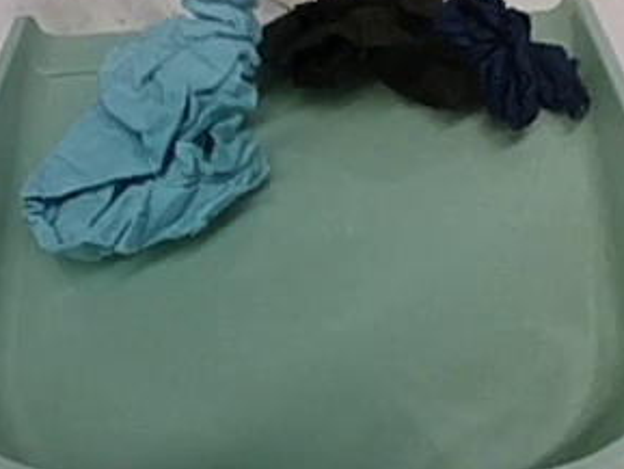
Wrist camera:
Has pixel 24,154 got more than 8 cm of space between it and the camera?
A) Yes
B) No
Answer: A
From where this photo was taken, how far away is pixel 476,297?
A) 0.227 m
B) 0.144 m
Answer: B
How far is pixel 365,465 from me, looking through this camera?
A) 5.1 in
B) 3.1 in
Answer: A
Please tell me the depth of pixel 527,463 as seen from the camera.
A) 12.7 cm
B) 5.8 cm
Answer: A
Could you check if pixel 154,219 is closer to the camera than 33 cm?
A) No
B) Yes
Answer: B
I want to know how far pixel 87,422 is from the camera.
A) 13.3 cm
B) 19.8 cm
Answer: A
